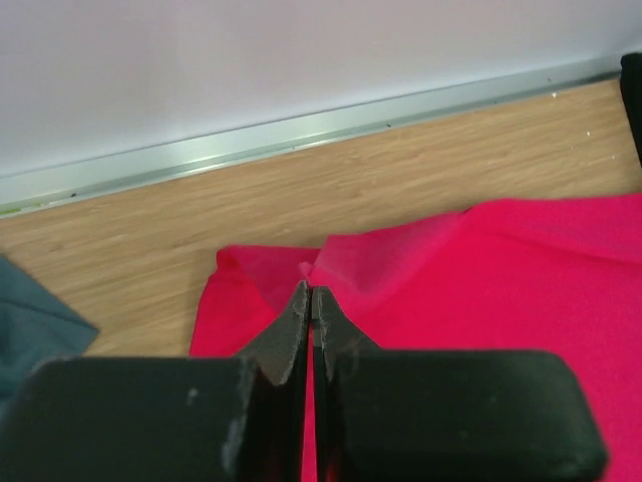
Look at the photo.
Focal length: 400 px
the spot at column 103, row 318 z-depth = 27.5 centimetres
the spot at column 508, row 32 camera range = 33.9 centimetres
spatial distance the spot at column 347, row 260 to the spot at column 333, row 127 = 12.9 centimetres
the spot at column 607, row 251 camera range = 38.1 centimetres
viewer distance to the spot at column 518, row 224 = 36.3 centimetres
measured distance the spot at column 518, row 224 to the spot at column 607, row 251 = 10.2 centimetres
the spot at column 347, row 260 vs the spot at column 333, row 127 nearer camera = the spot at column 347, row 260
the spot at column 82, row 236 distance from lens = 28.5 centimetres
